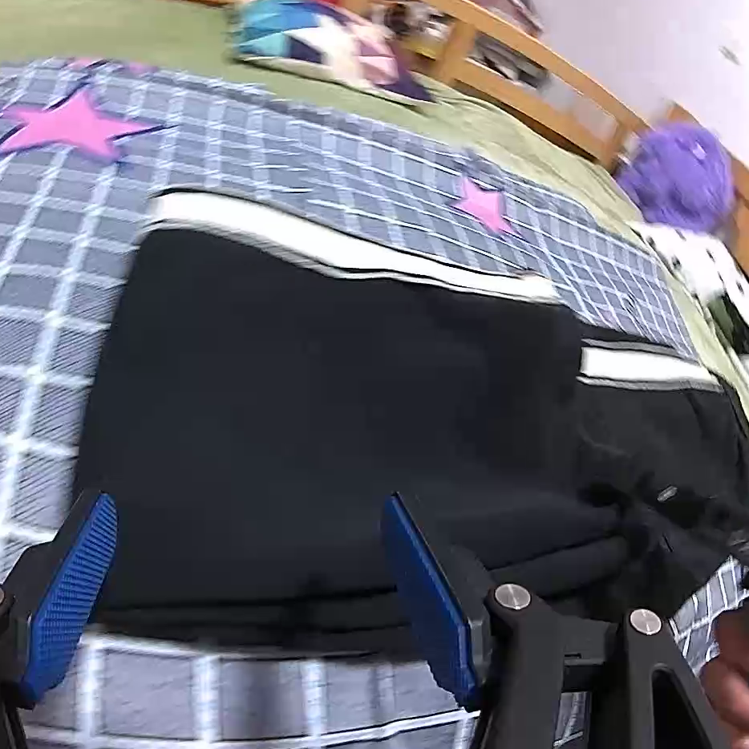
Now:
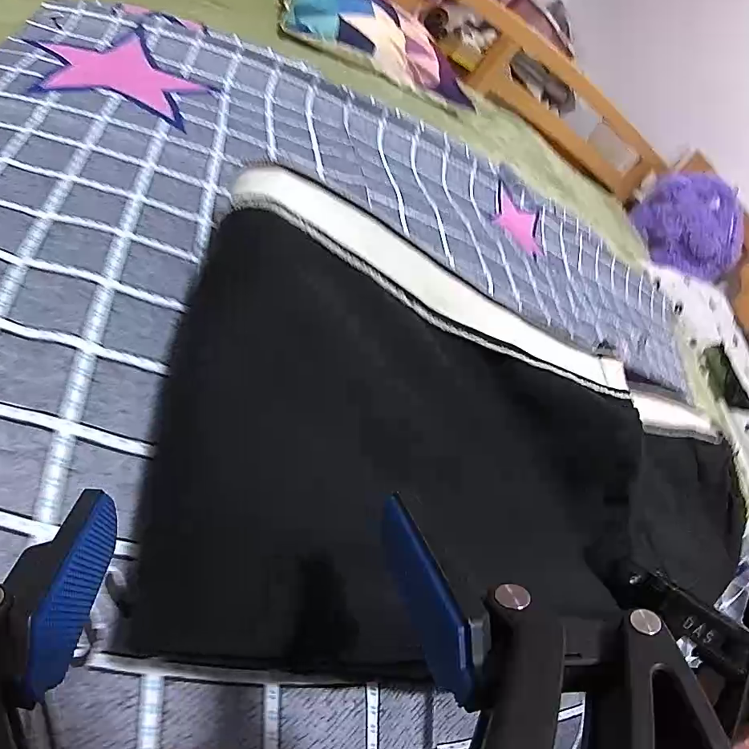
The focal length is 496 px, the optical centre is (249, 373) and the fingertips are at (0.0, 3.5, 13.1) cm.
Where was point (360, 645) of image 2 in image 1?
[315, 613]
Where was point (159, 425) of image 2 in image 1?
[95, 431]
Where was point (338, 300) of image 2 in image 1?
[279, 298]
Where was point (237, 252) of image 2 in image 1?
[163, 270]
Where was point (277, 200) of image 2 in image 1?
[203, 220]
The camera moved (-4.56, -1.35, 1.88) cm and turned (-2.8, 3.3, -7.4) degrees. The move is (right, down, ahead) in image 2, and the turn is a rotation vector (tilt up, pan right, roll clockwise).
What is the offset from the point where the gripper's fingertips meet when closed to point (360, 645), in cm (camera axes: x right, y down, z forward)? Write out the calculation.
Match in image 1: (315, 613)
Lens distortion: too large to triangulate
Depth by eye: about 15.1 cm
Right of the camera: about 3.9 cm
Down from the camera: about 9.5 cm
From the fingertips = (right, down, depth) - fingertips = (3.9, 9.5, 15.1) - (0.0, 3.5, 13.1) = (3.9, 6.0, 2.0) cm
Between the fingers? no
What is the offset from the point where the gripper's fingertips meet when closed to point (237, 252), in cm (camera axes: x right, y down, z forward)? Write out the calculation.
Match in image 1: (163, 270)
Lens distortion: small
Corrected for the turn = (163, 270) rotated by (2.8, -3.3, 7.4) degrees = (148, 231)
Disparity in x = 148 - 237 = -89 px
Pixels from centre = 148 - 249 = -101 px
Depth = (focal length * move right - pixels from centre * move ahead) / disparity = (496 * (-4.56) - (-101) * 1.88) / (-89) = (-2261.76 - (-189.88)) / (-89) = -2071.88 / (-89) = 23.3 cm
Right of the camera = (x - centre x) * depth / focal length = (237 - 249) * 23.3 / 496 = -0.6 cm
Down from the camera = (y - centre y) * depth / focal length = (252 - 373) * 23.3 / 496 = -5.7 cm
From the fingertips = (right, down, depth) - fingertips = (-0.6, -5.7, 23.3) - (0.0, 3.5, 13.1) = (-0.6, -9.2, 10.2) cm
Between the fingers? no
